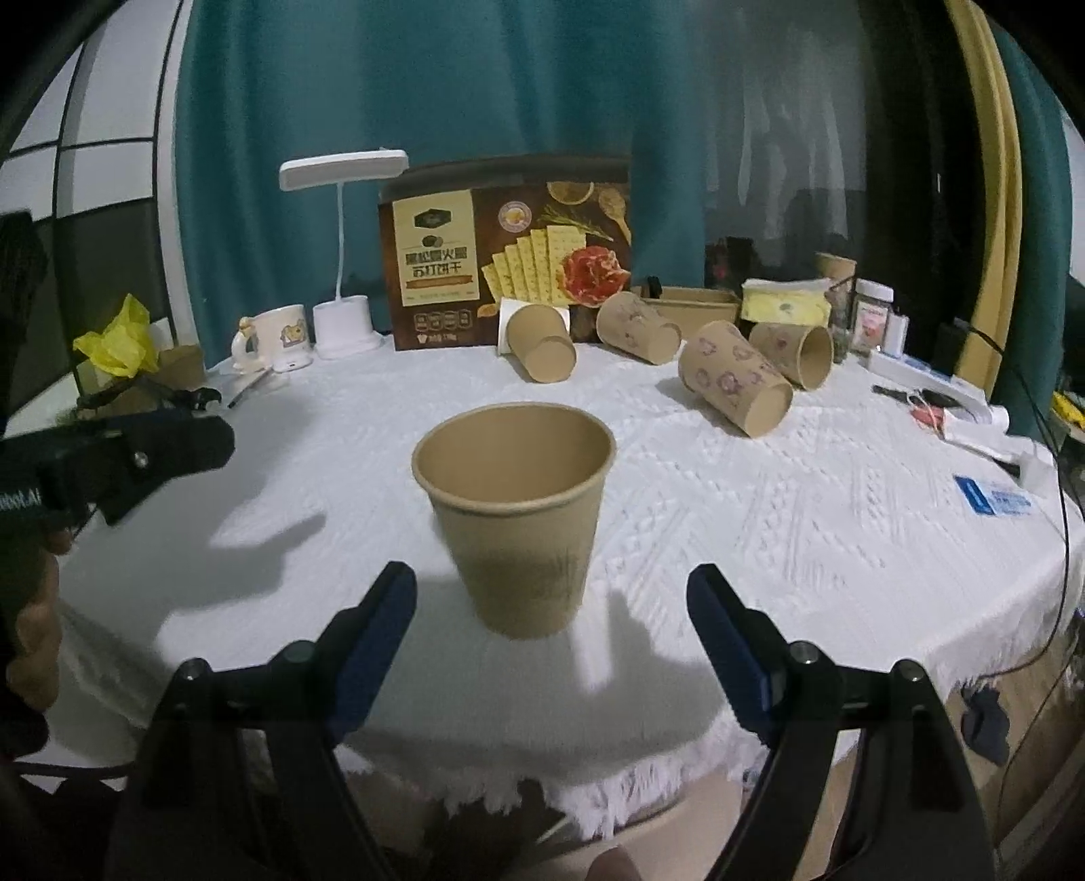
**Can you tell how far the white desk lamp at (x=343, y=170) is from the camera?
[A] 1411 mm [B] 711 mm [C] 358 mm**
[C]

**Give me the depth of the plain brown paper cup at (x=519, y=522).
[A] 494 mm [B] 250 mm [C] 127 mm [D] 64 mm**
[C]

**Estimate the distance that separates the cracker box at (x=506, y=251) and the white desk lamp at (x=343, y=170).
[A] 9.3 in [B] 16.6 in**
[A]

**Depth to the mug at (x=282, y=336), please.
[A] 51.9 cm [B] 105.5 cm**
[A]

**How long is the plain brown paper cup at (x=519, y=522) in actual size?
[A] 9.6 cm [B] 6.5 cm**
[A]

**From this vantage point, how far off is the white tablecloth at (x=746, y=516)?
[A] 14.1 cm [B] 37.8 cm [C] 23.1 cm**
[C]

